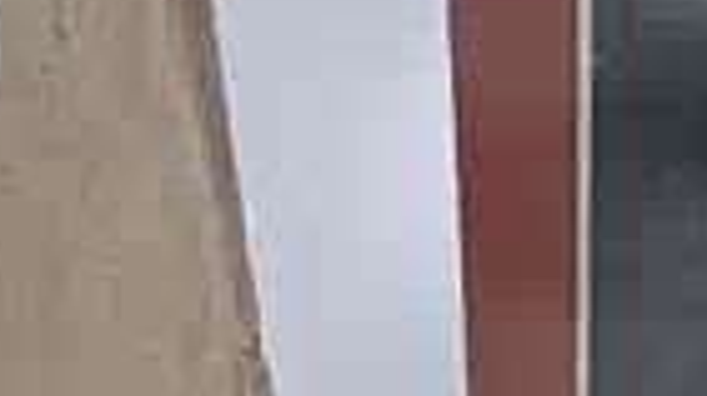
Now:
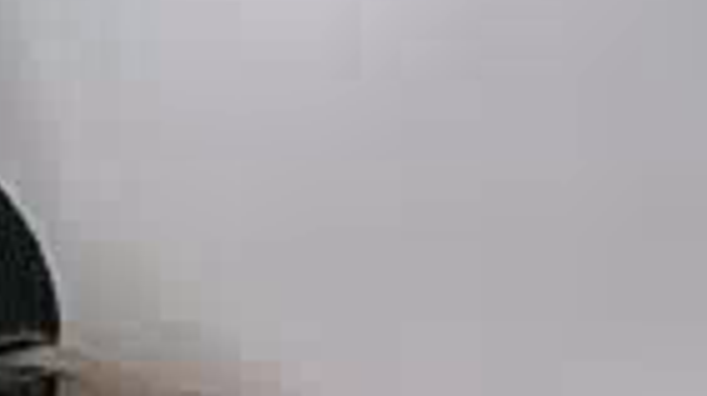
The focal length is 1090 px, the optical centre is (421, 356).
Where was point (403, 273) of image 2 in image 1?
out of view
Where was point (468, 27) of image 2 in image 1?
out of view
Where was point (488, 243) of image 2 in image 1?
out of view
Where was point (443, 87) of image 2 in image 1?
out of view
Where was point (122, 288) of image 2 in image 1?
out of view
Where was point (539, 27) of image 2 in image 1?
out of view
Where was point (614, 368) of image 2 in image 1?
out of view
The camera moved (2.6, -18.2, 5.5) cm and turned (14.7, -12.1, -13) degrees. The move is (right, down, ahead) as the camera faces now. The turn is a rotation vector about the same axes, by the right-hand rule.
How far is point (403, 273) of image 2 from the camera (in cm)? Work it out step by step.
In image 1: out of view, so can't triangulate
Depth ≈ 29.6 cm
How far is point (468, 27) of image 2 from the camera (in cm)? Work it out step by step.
In image 1: out of view, so can't triangulate
Depth ≈ 29.6 cm
